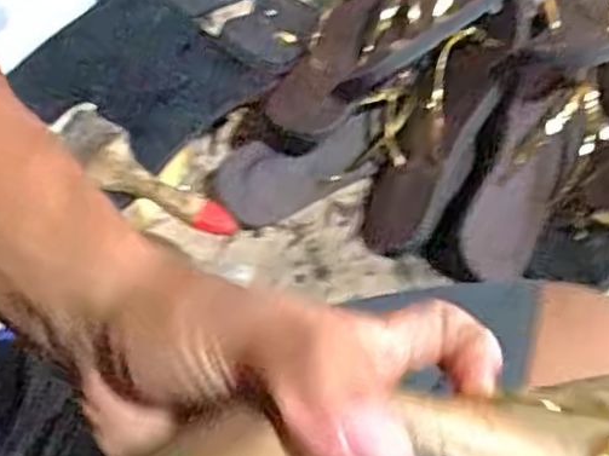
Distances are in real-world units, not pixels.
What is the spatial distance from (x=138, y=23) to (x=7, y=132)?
1.449ft

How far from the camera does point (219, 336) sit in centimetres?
21.8

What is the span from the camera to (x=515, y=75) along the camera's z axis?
0.679 metres

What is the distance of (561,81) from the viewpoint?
664 mm

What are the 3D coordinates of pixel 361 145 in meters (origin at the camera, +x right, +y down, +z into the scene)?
(0.051, -0.076, 0.708)

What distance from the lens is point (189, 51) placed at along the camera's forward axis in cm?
70.1

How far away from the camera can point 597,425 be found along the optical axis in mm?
248

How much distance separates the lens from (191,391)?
0.227 metres

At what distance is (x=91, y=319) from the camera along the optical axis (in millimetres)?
254

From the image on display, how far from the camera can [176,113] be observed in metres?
0.687

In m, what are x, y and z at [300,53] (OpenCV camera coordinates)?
(-0.004, -0.165, 0.733)

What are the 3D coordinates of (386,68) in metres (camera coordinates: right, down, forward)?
(0.068, -0.132, 0.637)

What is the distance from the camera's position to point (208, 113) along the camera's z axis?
685mm

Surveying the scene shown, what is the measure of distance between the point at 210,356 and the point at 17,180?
0.118 meters
